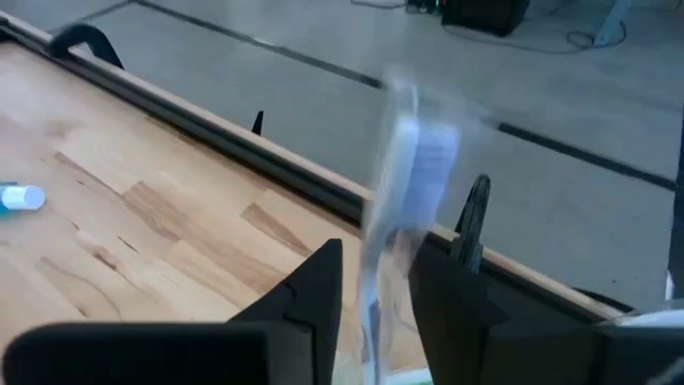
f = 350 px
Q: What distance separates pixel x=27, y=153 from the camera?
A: approx. 0.38 metres
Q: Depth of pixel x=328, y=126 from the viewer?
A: approx. 1.74 metres
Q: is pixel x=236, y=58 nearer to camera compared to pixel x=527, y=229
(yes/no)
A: no
